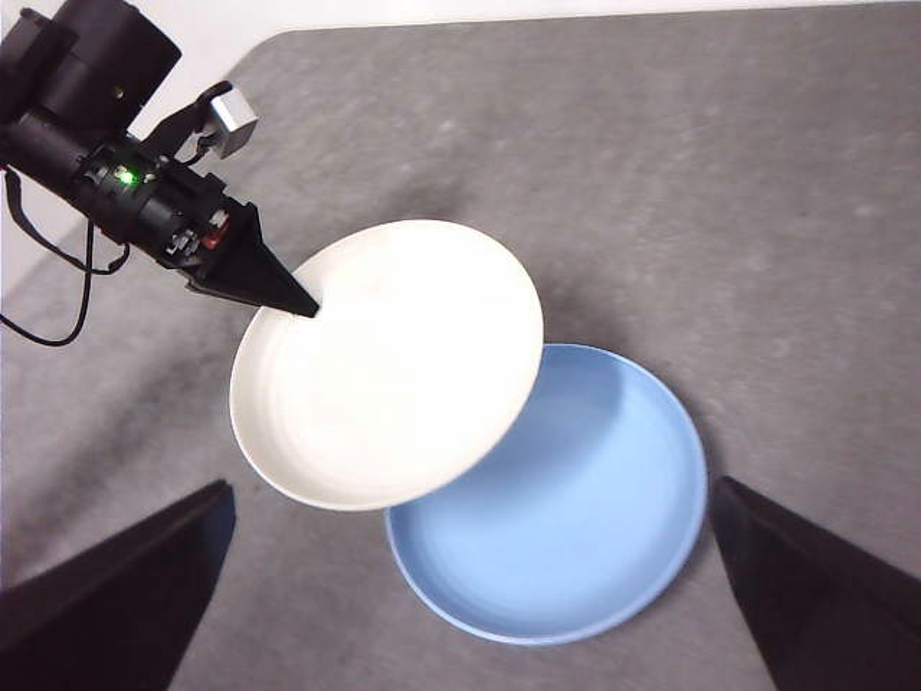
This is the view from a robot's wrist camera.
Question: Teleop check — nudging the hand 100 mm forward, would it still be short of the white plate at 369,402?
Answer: yep

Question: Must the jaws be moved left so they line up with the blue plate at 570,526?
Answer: nope

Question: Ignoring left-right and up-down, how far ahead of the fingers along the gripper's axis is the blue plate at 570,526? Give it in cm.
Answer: About 22.7 cm.

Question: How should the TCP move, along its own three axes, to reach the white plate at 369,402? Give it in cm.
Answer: Move 6.4 cm left, 10.6 cm down and 25.4 cm forward.

